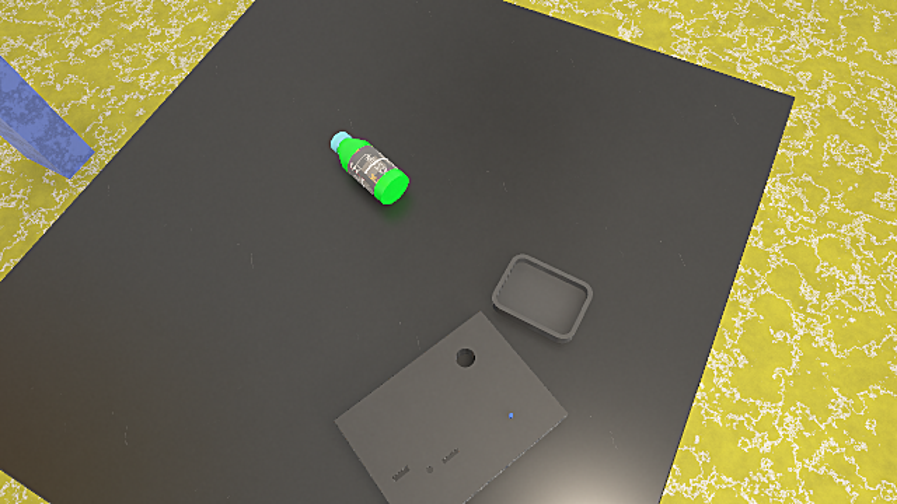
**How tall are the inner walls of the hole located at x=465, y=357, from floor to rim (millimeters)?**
25

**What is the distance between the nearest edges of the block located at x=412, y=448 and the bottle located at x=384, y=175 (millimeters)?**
202

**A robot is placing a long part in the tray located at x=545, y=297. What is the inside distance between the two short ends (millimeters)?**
98

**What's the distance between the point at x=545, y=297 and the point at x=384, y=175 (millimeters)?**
259

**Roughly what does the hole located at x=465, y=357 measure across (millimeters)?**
22

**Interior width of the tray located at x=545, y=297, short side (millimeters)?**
70

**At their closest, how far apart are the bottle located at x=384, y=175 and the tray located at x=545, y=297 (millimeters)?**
178

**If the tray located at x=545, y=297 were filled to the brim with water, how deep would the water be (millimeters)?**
13

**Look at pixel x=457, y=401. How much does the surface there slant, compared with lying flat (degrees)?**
0

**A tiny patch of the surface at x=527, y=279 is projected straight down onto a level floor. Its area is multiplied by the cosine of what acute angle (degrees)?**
0

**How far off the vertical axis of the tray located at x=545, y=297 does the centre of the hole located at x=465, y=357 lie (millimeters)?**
125

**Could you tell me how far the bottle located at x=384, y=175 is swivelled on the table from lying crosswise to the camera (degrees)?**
45

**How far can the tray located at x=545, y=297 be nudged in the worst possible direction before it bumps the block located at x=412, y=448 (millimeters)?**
22

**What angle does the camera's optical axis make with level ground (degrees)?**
64

